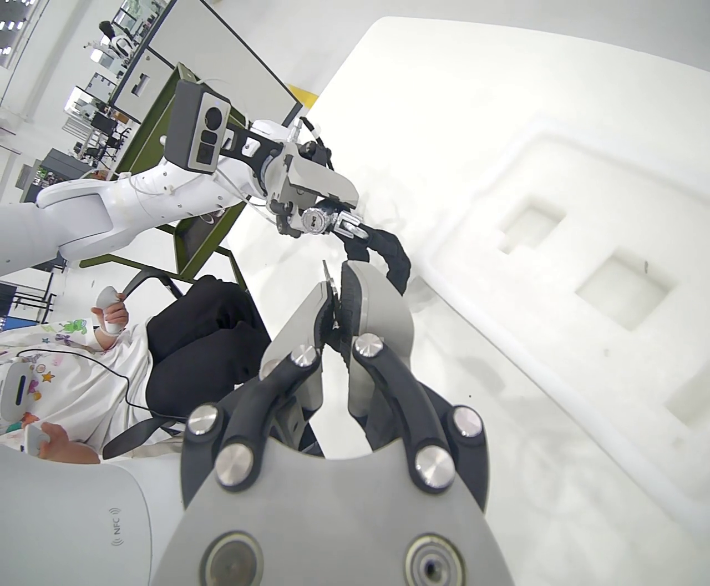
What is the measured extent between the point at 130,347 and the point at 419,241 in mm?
869

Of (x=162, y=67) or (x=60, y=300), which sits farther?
(x=60, y=300)

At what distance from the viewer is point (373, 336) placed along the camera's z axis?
0.09 m

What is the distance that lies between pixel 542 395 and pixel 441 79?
17.50 inches

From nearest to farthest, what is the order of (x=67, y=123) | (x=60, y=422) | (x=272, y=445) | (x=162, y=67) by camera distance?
(x=272, y=445), (x=60, y=422), (x=162, y=67), (x=67, y=123)

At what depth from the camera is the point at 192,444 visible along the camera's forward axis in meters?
0.06

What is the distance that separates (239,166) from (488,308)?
0.34m

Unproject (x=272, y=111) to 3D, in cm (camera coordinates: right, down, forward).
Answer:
(-51.2, -123.4, 186.6)

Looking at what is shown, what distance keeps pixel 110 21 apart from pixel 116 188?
19.720 feet

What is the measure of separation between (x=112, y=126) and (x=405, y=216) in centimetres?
585.8

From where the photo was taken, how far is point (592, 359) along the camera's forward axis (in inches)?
7.51

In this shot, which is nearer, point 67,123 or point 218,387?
point 218,387

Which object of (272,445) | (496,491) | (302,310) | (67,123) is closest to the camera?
(272,445)

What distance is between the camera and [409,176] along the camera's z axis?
37.9cm

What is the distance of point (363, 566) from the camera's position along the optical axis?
0.04 meters

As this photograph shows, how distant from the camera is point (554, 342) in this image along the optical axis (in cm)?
20.8

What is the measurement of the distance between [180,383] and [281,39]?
129.20 inches

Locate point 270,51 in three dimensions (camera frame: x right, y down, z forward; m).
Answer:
(-0.749, -2.407, 2.620)

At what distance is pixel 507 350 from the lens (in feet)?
0.74

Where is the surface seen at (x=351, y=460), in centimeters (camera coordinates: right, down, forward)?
(0.2, 4.2, 6.1)

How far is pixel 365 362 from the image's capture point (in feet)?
0.27

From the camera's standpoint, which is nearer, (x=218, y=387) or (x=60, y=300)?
(x=218, y=387)

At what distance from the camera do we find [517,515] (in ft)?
0.72
